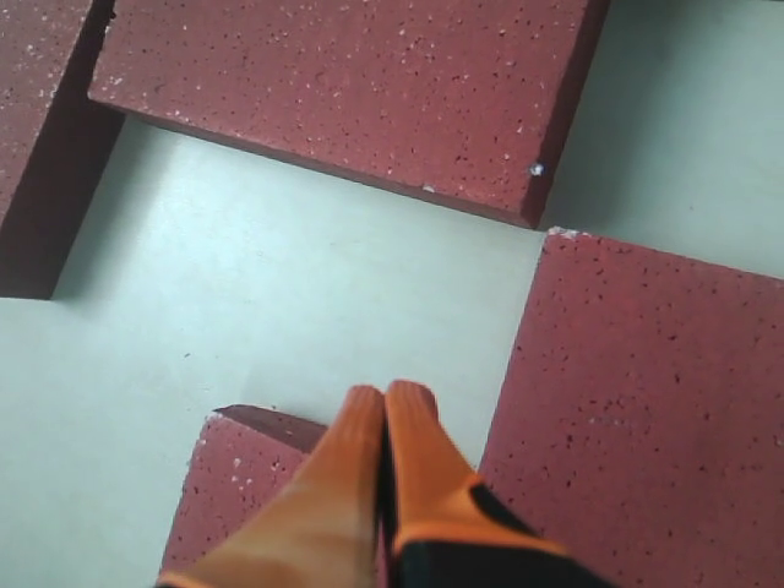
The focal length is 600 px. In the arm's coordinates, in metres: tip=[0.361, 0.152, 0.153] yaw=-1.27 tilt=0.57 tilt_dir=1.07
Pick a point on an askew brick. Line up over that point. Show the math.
Askew brick: pixel (442, 103)
Going straight down, the gripper lands at: (508, 368)
Offset right in the picture ≈ -0.030 m
Offset up in the picture ≈ 0.107 m
Picture right, in the arm's axes = (cos(yaw), sin(yaw)) = (cos(-1.27), sin(-1.27)) = (0.296, -0.955)
Picture up, in the arm's axes = (-sin(yaw), cos(yaw)) = (0.955, 0.296)
Move = offset right · picture right + offset up · picture up = -0.030 · (0.296, -0.955) + 0.107 · (0.955, 0.296) = (0.093, 0.060) m
Goal = tip + move = (0.361, 0.152) + (0.093, 0.060) = (0.454, 0.212) m
Distance to move = √(0.093² + 0.060²) = 0.111 m
Already lined up (within 0.02 m)? 0.111 ≥ 0.02, so no
